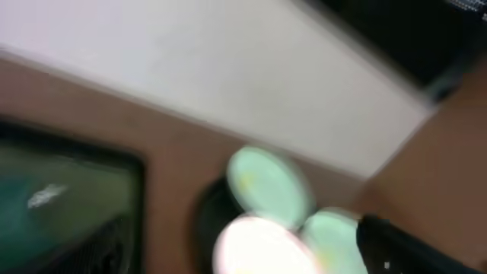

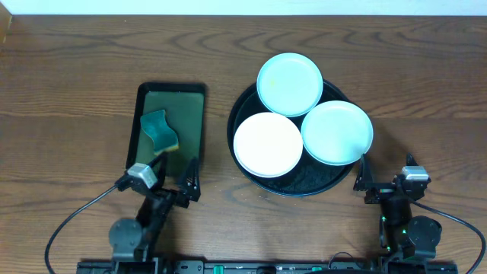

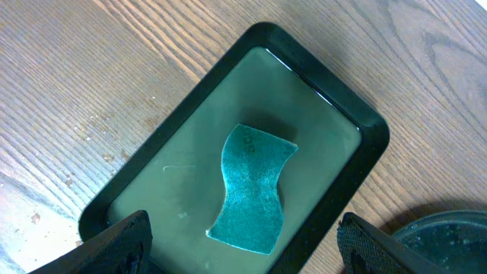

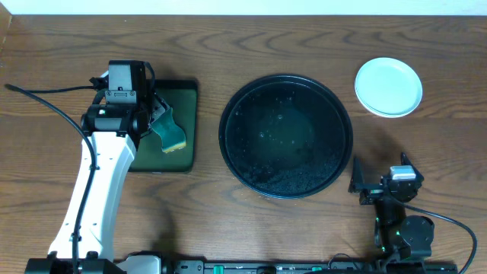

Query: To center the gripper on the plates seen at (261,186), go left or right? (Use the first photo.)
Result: Right.
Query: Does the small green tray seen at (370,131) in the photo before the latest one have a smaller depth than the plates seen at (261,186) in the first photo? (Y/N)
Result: Y.
